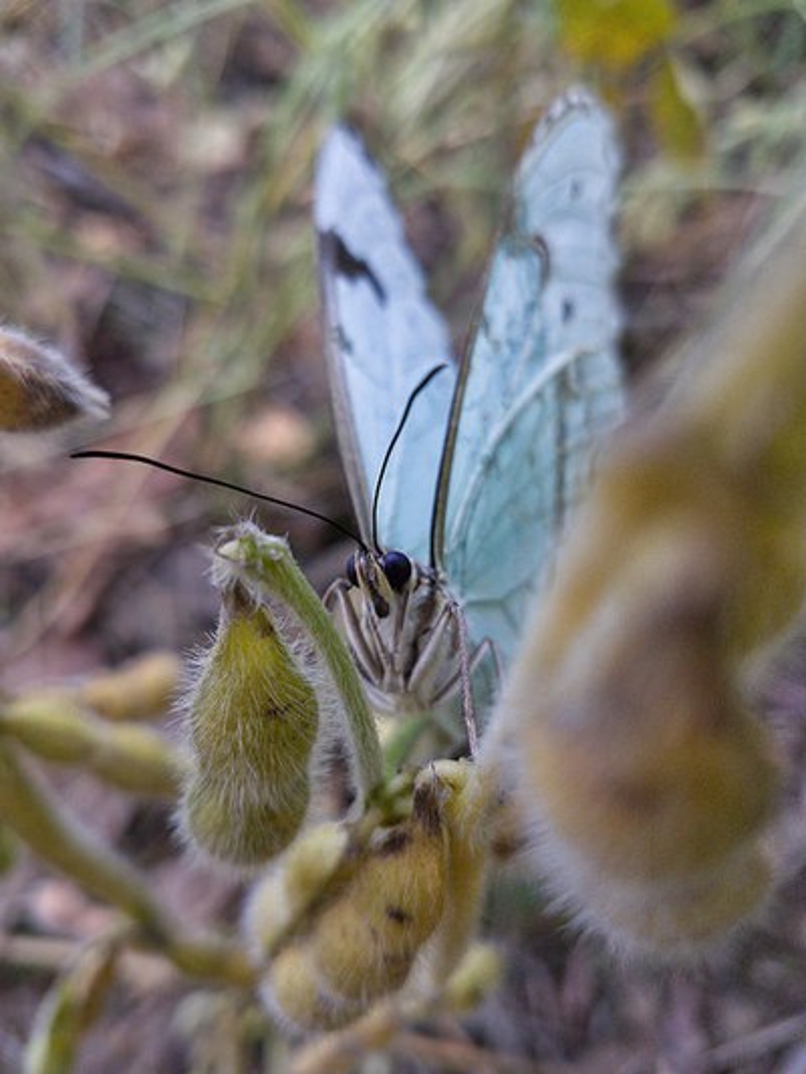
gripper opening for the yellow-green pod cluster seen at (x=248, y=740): 0.009m.
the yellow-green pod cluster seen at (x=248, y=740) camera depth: 0.144m.
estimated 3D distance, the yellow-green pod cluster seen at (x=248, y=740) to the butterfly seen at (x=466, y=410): 0.050m.
